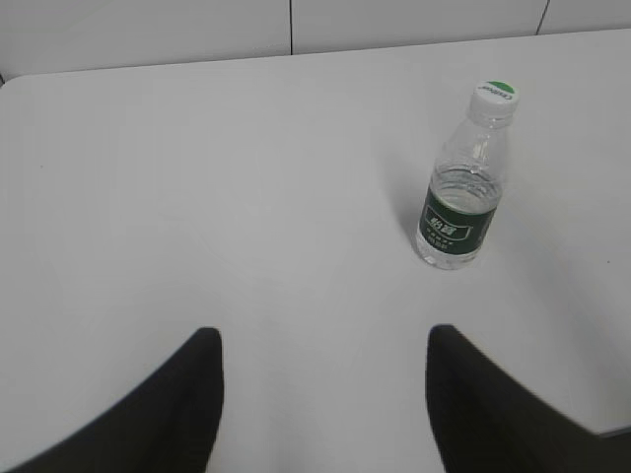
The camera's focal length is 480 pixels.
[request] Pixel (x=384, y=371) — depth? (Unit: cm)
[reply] 38.2
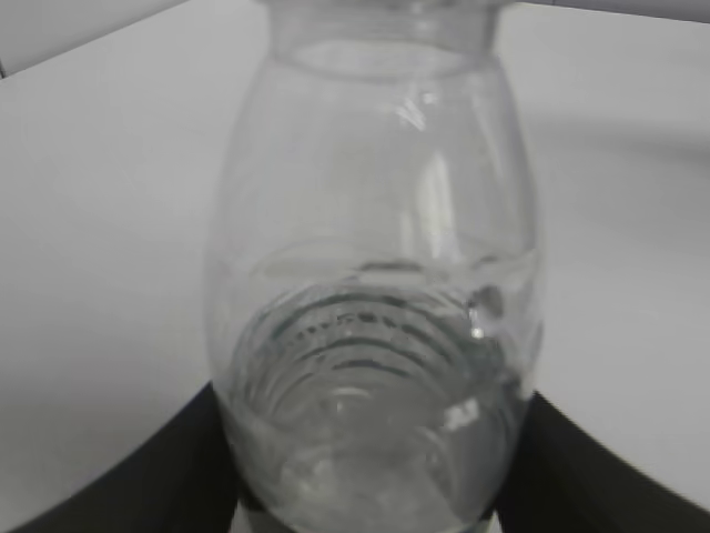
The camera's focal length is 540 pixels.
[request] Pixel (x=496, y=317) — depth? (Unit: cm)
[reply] 23.1
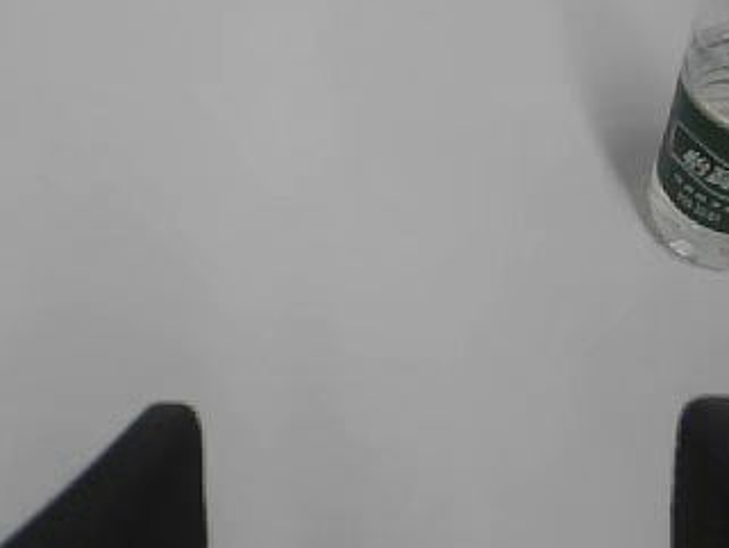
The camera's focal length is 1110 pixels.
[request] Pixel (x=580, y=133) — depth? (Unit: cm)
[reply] 49.8
